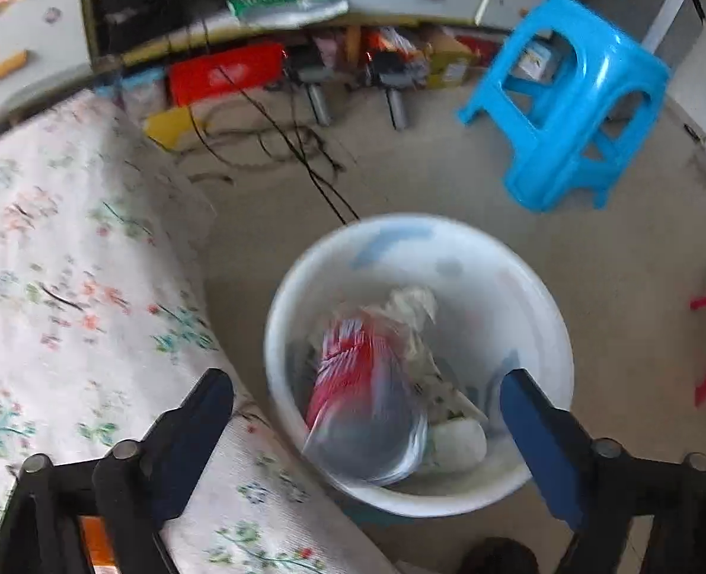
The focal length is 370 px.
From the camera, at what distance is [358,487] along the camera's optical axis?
0.155 m

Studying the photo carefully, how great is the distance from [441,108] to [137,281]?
90.2cm

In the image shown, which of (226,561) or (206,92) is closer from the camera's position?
(226,561)

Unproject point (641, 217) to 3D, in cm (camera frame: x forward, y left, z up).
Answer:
(85.9, -90.0, 21.0)

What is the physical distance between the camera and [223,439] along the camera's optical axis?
145 millimetres

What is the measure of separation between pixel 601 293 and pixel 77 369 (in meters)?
0.841

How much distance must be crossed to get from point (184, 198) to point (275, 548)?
1.080 ft

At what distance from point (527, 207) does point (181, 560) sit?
0.815m

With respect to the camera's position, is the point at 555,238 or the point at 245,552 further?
the point at 555,238

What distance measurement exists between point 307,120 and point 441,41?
533 millimetres

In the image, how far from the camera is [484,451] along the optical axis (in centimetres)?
22.2

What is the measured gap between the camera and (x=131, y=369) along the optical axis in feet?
0.491

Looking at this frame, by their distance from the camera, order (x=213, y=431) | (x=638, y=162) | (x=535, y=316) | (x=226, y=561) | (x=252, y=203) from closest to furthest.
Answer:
1. (x=213, y=431)
2. (x=226, y=561)
3. (x=535, y=316)
4. (x=252, y=203)
5. (x=638, y=162)

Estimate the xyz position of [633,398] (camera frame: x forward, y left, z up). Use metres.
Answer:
(0.539, -0.554, -0.230)

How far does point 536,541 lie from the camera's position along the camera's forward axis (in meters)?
0.393

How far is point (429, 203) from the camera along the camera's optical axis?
658 millimetres

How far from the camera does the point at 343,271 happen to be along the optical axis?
237mm

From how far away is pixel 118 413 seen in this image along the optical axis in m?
0.138

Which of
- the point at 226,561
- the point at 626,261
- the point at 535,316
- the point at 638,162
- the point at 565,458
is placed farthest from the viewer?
the point at 638,162

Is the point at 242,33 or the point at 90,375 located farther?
the point at 242,33

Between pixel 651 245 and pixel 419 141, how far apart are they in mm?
760

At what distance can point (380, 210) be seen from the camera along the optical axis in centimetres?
62.4

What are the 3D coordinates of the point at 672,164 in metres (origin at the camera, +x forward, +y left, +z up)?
(1.207, -1.585, 0.595)
